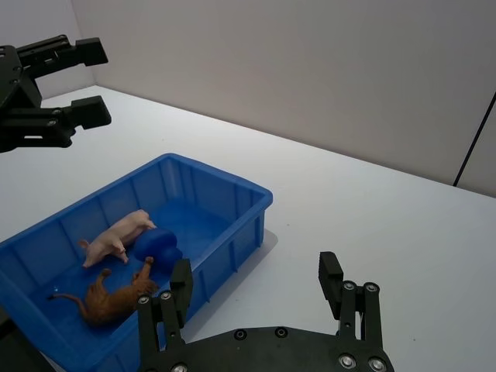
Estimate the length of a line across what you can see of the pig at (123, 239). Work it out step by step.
True span ≈ 8.5 cm
Edge pixels: (84, 262), (152, 224)
Span in pixels = √((152 − 84)² + (262 − 224)²) = 78 px
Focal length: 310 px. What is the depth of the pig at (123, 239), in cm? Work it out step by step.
Distance = focal length × true span / span in pixels = 310 × 8.5 / 78 = 33.8 cm
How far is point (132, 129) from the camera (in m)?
0.66
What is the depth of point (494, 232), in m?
0.38
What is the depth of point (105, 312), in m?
0.29
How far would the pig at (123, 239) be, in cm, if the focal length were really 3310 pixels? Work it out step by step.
Distance = focal length × true span / span in pixels = 3310 × 8.5 / 78 = 360.7 cm
